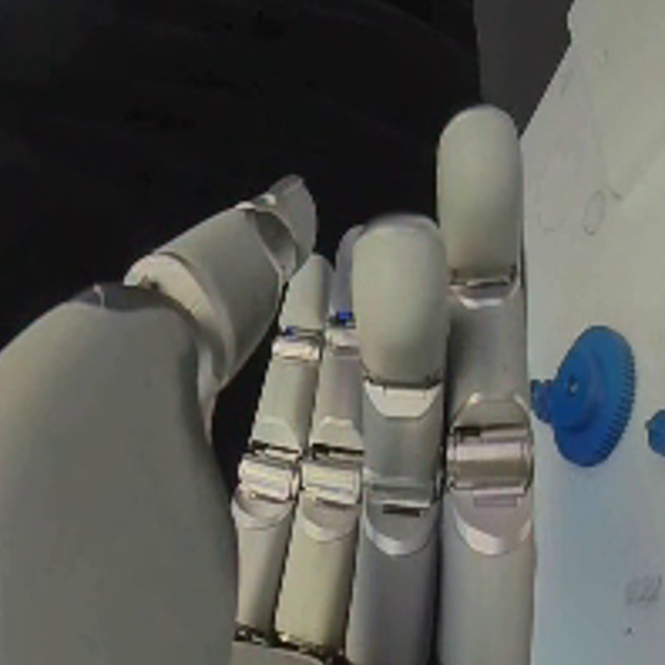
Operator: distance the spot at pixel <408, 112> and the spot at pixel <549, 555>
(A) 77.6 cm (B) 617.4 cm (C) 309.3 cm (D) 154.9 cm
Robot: A
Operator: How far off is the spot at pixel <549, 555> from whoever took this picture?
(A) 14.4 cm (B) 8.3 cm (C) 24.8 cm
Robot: C
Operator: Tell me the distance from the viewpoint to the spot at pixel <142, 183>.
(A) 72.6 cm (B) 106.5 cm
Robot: A
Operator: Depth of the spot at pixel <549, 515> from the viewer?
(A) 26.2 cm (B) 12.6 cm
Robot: A
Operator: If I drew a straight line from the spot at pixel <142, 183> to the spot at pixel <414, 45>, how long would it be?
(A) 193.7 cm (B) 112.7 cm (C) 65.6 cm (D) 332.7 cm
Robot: C
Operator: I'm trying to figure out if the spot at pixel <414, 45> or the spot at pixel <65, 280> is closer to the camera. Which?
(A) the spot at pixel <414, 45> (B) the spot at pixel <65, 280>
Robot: B
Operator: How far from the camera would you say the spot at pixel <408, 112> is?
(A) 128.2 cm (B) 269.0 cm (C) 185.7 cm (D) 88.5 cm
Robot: D
